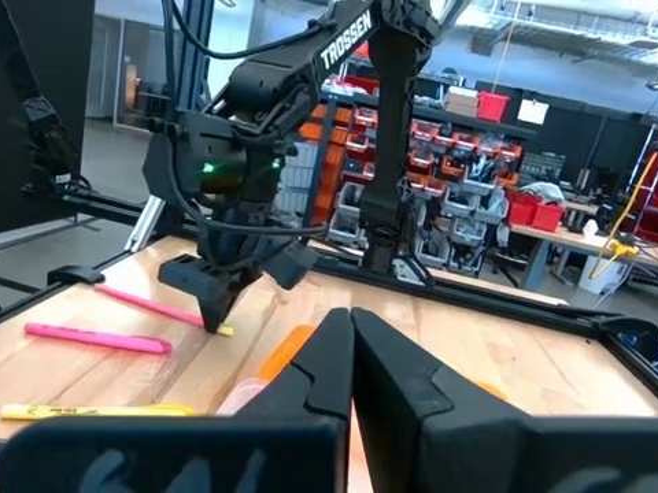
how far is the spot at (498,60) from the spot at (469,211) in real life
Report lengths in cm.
About 289.8 centimetres apart.
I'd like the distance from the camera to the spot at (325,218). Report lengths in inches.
It's about 105.6 inches away.
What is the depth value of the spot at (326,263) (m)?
That's 0.729 metres.
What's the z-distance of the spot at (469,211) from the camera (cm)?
Somewhere near 217.8 centimetres.
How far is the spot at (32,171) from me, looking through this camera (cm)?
It's roughly 74.3 centimetres from the lens.
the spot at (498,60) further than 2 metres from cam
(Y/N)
Y
